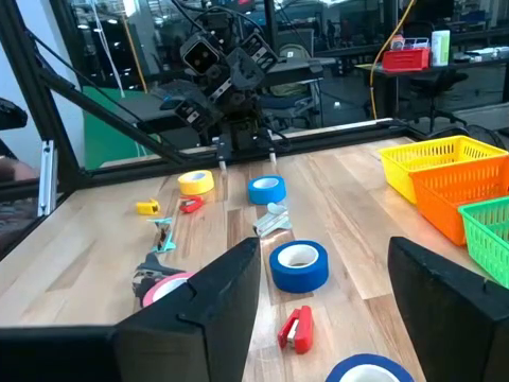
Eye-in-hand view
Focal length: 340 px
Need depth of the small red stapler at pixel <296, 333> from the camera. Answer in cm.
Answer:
Estimated at 28.2 centimeters.
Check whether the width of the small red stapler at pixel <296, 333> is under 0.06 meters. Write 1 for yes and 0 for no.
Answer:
1
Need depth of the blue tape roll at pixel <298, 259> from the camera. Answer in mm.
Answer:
372 millimeters from the camera.
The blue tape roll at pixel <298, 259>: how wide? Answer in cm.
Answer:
Just about 5.9 centimeters.
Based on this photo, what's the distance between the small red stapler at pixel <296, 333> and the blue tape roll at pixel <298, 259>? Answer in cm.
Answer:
~10.0 centimeters
